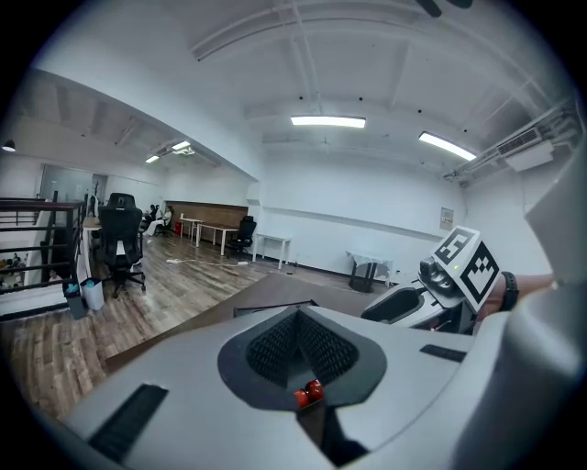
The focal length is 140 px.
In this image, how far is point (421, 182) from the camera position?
2712 mm

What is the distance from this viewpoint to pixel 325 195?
11.136ft

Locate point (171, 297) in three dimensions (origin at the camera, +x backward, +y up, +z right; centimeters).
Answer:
(-130.6, -77.3, -154.7)

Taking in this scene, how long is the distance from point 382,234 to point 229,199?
15.018ft

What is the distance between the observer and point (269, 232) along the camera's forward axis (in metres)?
3.930

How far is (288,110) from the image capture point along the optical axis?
223.5cm

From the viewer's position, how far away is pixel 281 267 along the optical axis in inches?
135.87

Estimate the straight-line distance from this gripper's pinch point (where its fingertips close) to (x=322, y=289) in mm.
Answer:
624

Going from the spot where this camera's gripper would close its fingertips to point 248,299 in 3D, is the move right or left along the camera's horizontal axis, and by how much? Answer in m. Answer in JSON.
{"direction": "left", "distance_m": 0.198}

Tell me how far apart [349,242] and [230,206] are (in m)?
3.803

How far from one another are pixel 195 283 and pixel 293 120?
10.256 feet

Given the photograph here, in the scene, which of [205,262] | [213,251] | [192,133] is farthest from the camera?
[213,251]

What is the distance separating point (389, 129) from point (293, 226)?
10.571 feet

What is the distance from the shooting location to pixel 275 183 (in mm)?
3692

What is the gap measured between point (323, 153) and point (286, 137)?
3.413ft

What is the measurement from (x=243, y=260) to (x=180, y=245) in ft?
7.048

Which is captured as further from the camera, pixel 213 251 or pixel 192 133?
pixel 213 251

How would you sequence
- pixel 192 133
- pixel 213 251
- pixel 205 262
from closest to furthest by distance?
pixel 192 133
pixel 205 262
pixel 213 251

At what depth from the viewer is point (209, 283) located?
77.13 inches

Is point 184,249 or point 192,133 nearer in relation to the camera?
point 192,133

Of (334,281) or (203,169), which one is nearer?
(334,281)

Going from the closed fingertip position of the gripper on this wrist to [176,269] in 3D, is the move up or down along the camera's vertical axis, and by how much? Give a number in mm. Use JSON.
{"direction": "down", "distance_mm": 560}

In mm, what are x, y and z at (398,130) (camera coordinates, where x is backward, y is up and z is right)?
(-2054, 2170, 2109)

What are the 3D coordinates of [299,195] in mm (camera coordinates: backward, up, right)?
(-3558, 1079, 93)

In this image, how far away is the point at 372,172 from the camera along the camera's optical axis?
303.2cm

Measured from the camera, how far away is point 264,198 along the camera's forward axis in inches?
149.92

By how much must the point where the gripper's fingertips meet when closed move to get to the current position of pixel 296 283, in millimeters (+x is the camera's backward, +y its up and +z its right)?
(-607, -198, -4)
